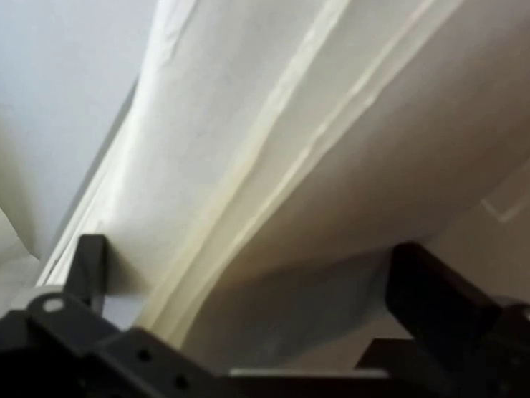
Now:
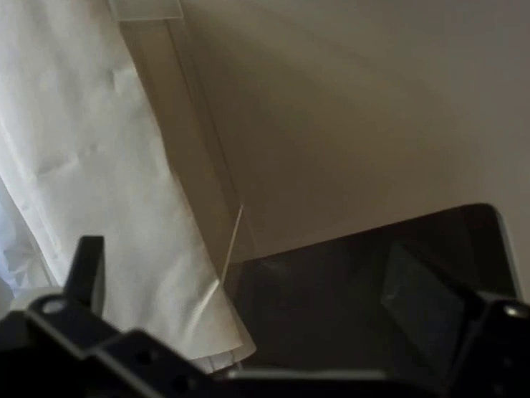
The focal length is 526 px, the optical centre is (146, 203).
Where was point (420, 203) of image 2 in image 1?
hidden
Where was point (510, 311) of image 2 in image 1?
on the gripper
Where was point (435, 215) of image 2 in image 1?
hidden
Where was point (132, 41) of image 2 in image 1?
hidden
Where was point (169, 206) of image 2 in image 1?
out of view
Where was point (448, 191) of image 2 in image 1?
out of view
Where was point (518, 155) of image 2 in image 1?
out of view
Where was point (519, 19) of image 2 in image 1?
out of view
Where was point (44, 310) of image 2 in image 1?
on the gripper
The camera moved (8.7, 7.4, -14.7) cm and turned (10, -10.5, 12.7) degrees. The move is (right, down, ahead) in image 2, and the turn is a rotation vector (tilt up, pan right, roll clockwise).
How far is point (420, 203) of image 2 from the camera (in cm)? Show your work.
In image 1: hidden, so can't triangulate
Depth by eye ≈ 42.1 cm
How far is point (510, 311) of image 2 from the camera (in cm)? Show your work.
In image 1: it moves with the camera, so can't triangulate
Depth by eye ≈ 11.6 cm
